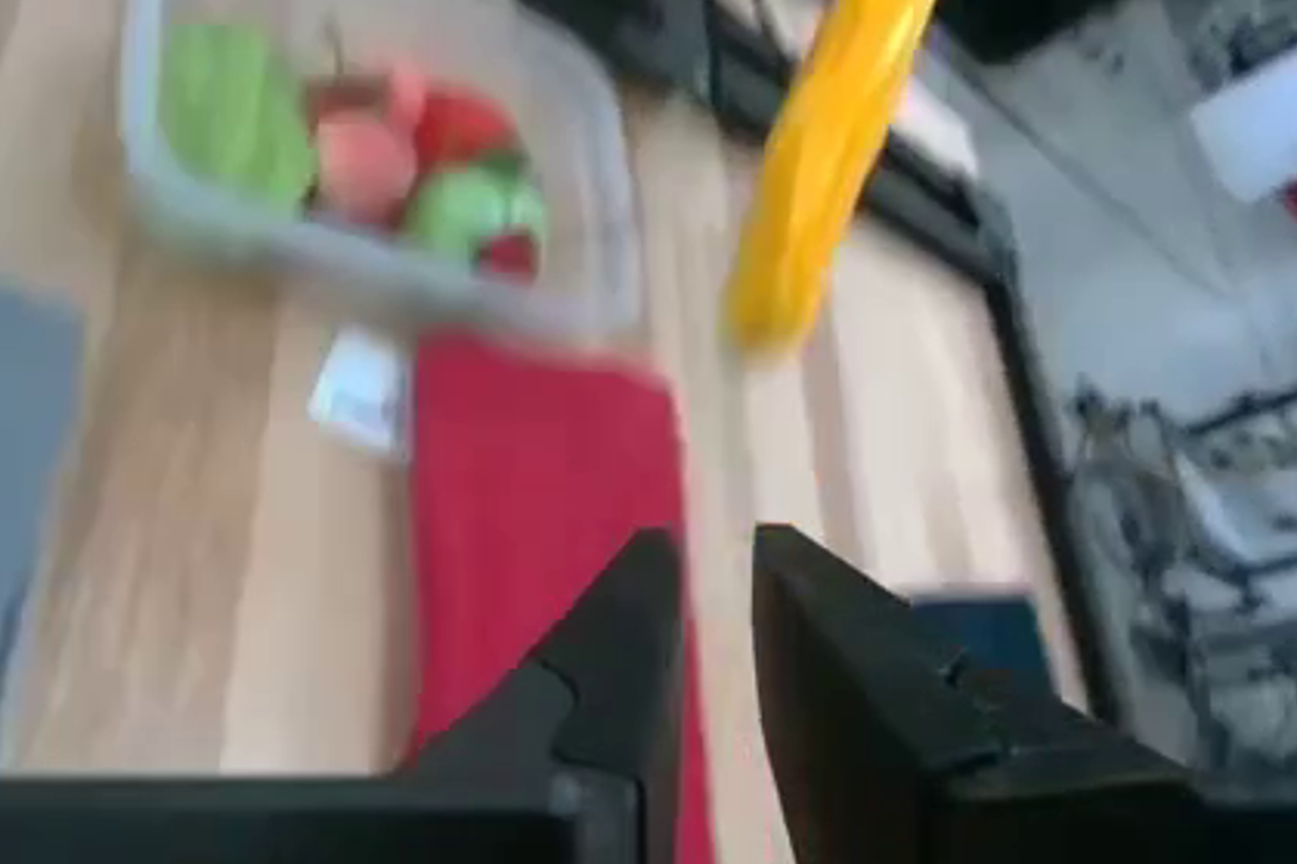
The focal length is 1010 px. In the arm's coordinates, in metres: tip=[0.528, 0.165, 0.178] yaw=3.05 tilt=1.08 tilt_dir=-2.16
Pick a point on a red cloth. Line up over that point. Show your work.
Red cloth: pixel (543, 472)
Spot straight below the gripper: (123, 771)
Error right in the image ≈ 0.108 m
Error up in the image ≈ 0.105 m
Image right, in the arm's axes = (cos(yaw), sin(yaw)) = (cos(3.05), sin(3.05)) = (-0.996, 0.091)
Image up, in the arm's axes = (-sin(yaw), cos(yaw)) = (-0.091, -0.996)
Move = error right * image right + error up * image up = 0.108 * (-0.996, 0.091) + 0.105 * (-0.091, -0.996) = (-0.117, -0.095) m
Goal = tip + move = (0.528, 0.165) + (-0.117, -0.095) = (0.411, 0.070) m
Length of the move = sqrt((-0.117)^2 + (-0.095)^2) = 0.151 m
Lined up to begin with (within 0.02 m)? 0.151 >= 0.02, so no
